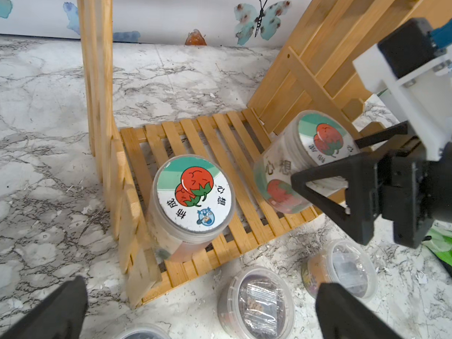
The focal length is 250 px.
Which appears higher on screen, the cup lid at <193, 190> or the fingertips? the cup lid at <193, 190>
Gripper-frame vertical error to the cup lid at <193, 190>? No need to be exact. 5 cm down
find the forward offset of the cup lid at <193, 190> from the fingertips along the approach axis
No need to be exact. 14 cm
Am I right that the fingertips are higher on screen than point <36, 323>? yes
